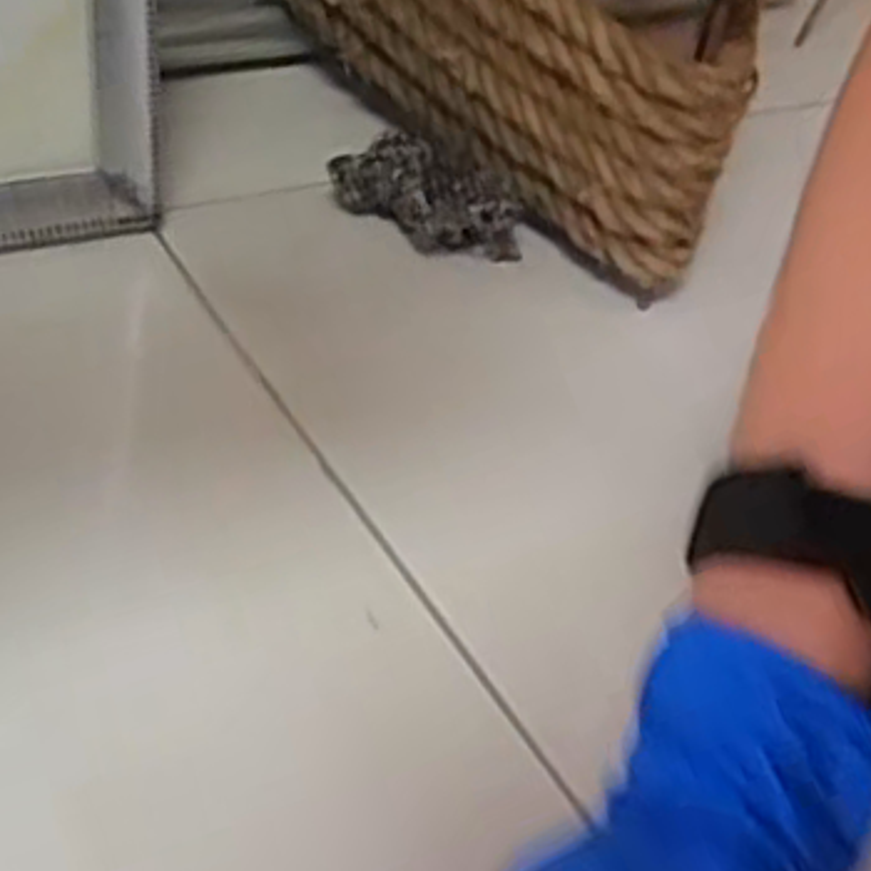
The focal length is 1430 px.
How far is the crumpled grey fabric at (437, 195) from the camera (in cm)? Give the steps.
Edge pixels: (336, 156), (519, 258)
Physical span ≈ 10.5 cm
Span in the image = √((519 - 336)² + (258 - 156)²) = 210 px
Depth = focal length · physical span / span in the image = 1430 · 10.5 / 210 = 71.5 cm
